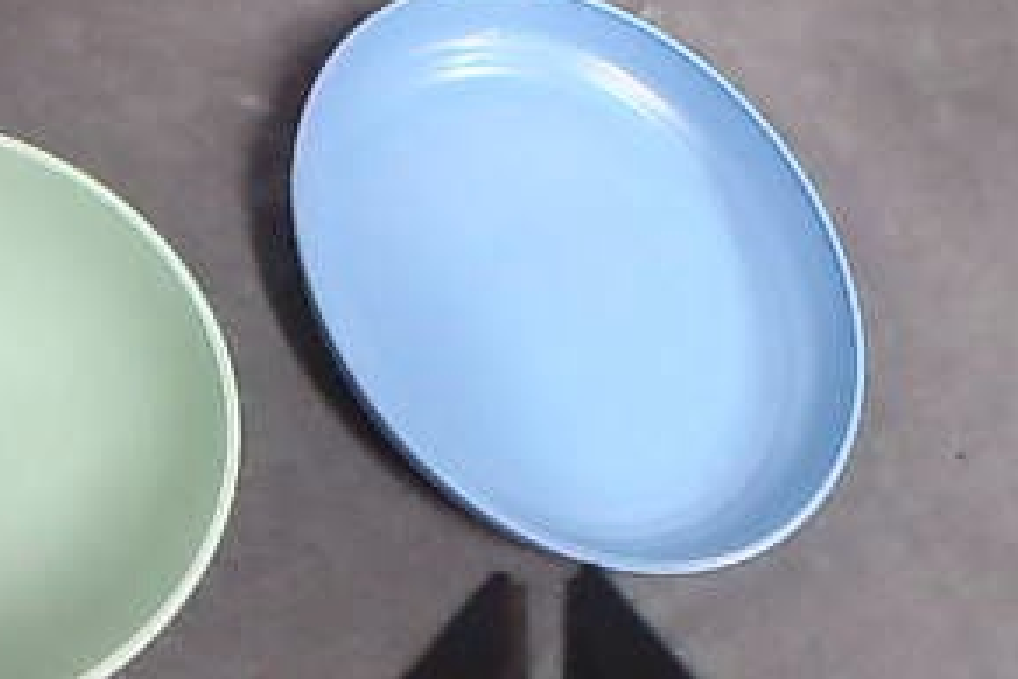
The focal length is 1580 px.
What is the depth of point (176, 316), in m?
0.382
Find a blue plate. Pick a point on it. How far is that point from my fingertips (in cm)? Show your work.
Where the fingertips would meet: pixel (560, 618), depth: about 12.3 cm
Blue plate: pixel (578, 271), depth: about 49.9 cm
Forward = object depth - fingertip depth = 49.9 - 12.3 = 37.6 cm
Right of the fingertips: about 0.9 cm
Down from the fingertips: about -1.9 cm
Total distance = sqrt(forward^2 + right^2 + down^2) = sqrt(37.6^2 + 0.9^2 + (-1.9)^2) = 37.7 cm
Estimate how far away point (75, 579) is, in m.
0.362
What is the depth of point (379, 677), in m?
0.409
